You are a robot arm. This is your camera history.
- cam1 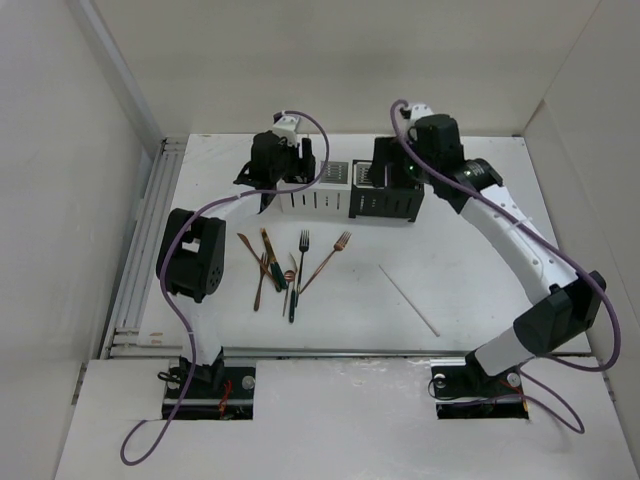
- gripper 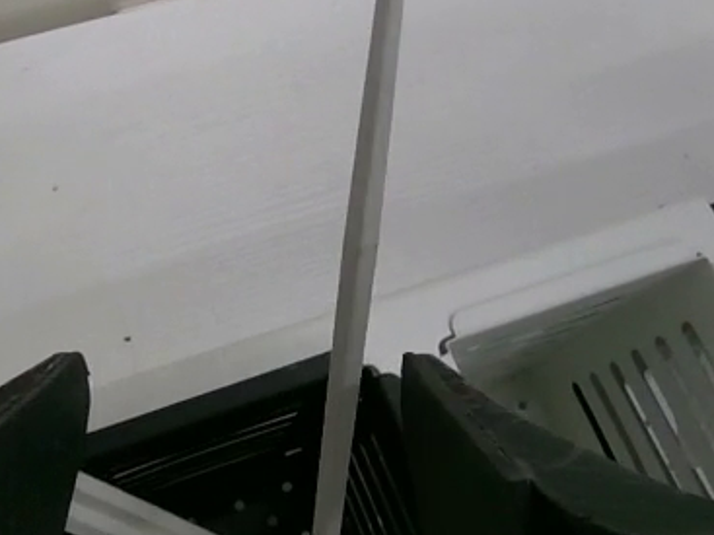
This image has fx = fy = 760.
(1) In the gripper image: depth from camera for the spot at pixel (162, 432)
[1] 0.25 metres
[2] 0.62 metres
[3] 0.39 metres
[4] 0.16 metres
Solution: [4]
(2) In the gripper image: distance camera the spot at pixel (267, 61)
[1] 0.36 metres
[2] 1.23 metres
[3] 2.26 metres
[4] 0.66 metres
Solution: [1]
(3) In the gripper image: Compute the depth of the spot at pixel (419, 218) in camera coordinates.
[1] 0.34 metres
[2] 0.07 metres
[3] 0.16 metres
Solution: [1]
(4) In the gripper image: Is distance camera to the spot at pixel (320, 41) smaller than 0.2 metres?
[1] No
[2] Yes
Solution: [1]
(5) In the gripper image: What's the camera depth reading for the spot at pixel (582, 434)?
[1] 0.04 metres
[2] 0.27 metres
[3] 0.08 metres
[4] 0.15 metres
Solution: [2]
